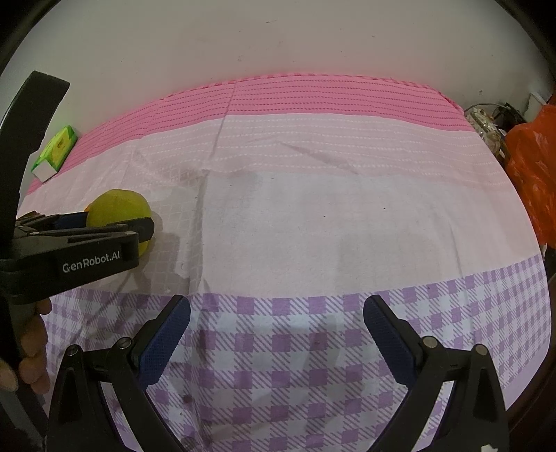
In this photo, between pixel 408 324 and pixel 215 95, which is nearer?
pixel 408 324

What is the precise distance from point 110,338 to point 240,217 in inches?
6.62

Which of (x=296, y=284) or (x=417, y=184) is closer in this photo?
(x=296, y=284)

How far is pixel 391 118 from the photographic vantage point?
0.255 meters

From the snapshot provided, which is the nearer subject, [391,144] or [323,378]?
[323,378]

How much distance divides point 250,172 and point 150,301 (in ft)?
0.501

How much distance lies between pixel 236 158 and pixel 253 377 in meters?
0.205

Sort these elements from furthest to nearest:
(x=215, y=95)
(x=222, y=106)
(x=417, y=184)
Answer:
(x=215, y=95) > (x=222, y=106) > (x=417, y=184)

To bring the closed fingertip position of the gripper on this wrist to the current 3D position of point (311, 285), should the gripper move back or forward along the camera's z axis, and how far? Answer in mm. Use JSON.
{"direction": "forward", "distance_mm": 23}

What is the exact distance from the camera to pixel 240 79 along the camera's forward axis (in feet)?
1.073

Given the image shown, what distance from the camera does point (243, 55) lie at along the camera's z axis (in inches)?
11.19

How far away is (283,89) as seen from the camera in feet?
0.970

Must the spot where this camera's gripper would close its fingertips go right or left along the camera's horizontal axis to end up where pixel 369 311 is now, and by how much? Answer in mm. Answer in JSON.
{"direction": "right", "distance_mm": 47}

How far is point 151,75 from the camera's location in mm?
282

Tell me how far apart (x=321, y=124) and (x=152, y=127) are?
0.890ft

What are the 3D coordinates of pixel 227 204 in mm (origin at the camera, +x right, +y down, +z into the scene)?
(-44, -29, 186)

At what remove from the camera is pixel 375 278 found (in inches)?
5.97

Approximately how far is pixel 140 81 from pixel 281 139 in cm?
35.6

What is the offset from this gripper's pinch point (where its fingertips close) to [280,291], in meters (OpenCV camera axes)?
(0.002, 0.003, 0.023)

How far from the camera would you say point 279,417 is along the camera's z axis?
10.7 cm

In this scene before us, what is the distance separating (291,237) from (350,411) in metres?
0.143

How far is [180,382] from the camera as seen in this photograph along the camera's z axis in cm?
12.0

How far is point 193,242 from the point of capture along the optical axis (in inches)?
6.79

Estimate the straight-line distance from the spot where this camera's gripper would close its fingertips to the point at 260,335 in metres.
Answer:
0.034

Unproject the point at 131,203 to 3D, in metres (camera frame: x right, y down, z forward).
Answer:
(-0.120, -0.027, 0.147)

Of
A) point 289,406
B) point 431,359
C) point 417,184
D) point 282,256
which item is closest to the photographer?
point 431,359

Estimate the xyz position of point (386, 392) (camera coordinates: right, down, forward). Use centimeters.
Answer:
(7.9, 11.2, 10.9)
